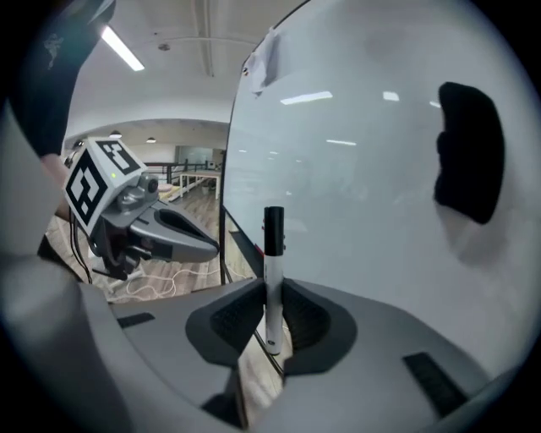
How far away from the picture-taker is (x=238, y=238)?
1.428ft

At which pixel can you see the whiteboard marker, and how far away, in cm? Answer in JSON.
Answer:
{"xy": [273, 278], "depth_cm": 10.9}

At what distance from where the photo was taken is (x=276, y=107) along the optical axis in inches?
10.28

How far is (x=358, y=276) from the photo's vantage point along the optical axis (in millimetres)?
138

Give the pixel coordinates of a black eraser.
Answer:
(467, 152)

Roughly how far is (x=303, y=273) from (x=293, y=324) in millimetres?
145

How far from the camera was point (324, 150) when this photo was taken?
17.5cm

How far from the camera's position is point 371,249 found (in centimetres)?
12.7

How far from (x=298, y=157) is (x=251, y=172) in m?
0.204

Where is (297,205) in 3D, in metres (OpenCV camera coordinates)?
(0.046, -0.020, 0.232)

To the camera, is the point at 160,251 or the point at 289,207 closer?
the point at 160,251

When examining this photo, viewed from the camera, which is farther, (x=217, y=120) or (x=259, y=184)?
(x=217, y=120)

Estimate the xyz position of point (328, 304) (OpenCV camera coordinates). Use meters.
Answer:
(0.033, 0.052, 0.063)

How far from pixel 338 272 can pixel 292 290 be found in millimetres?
108

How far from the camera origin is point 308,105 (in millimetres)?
185

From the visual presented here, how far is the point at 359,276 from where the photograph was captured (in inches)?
5.40

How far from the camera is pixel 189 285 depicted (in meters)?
0.943

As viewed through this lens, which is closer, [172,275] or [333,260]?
[333,260]

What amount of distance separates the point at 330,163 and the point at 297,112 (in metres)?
0.140
